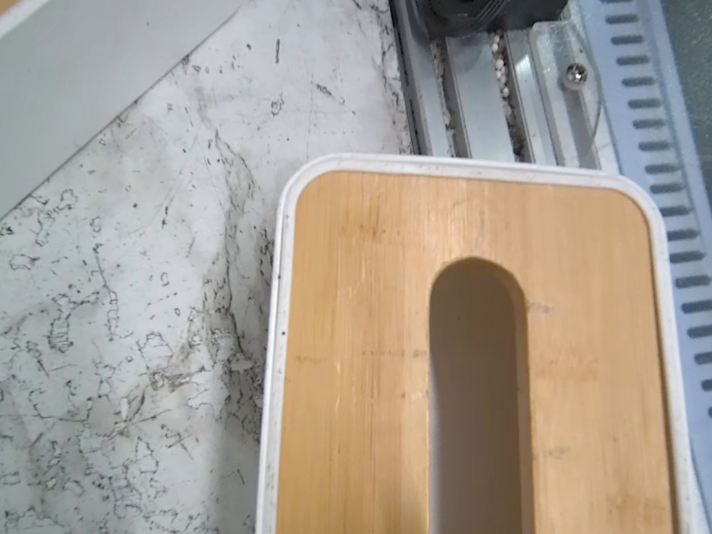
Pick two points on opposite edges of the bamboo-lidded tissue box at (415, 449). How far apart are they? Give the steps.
Actual size ≈ 12.4 cm
Endpoints: (262, 445), (690, 458)
Size in pixels = sqrt((690 - 262)^2 + (458 - 445)^2) = 428 px
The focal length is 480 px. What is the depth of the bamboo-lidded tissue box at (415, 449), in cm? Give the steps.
Depth = focal length * actual size / size in pixels = 480 * 12.4 / 428 = 13.9 cm
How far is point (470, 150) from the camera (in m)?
0.214
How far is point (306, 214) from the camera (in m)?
0.144
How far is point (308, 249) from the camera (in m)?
0.142
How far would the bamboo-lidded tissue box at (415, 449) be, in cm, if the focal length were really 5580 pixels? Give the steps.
Depth = focal length * actual size / size in pixels = 5580 * 12.4 / 428 = 161.7 cm
